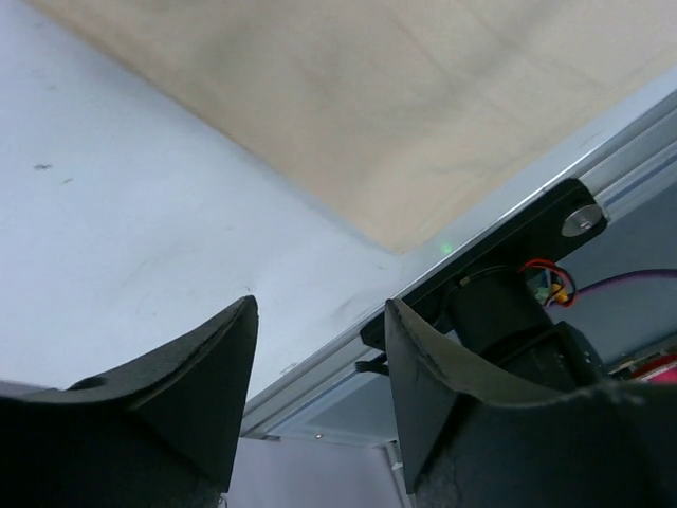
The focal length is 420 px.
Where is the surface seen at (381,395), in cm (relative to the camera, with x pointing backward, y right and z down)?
(-44.4, 4.8, 14.6)

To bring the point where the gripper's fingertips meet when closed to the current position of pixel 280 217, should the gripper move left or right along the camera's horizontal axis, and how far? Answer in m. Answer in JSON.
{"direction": "left", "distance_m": 0.026}

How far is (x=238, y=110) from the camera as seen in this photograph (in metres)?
0.181

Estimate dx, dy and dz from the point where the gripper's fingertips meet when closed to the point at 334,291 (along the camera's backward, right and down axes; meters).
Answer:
(-0.143, 0.004, 0.006)

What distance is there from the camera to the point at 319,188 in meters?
0.223

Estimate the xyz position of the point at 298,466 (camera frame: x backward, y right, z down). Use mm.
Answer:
(-478, -43, 240)

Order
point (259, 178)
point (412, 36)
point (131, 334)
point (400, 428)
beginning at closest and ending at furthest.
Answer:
point (400, 428)
point (412, 36)
point (259, 178)
point (131, 334)

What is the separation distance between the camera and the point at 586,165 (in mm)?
256

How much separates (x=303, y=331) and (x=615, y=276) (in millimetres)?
278

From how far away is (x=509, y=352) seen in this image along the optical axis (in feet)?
0.884

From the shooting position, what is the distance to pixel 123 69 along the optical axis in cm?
15.9

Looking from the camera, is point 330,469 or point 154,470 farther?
point 330,469

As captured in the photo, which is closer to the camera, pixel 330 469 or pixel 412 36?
pixel 412 36

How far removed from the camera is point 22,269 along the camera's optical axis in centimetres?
21.7

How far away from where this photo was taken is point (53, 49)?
14.9 cm

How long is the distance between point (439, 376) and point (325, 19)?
0.145m

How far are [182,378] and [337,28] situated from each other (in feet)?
0.483

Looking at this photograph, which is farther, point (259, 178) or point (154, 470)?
point (259, 178)

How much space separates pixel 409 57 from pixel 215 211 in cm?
12.1

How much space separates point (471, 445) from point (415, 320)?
6.3 cm

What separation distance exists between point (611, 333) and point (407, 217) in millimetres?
348

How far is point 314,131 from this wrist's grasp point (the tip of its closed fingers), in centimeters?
9.1

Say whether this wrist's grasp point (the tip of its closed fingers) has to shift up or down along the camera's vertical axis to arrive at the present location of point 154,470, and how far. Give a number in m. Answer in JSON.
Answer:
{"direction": "down", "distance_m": 0.017}

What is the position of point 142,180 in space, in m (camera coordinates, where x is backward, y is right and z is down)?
(-0.195, -0.092, -0.037)

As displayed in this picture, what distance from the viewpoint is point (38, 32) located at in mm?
145

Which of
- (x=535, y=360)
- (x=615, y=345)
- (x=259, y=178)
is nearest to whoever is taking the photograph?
(x=259, y=178)

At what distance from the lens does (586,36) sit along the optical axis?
19.2 centimetres
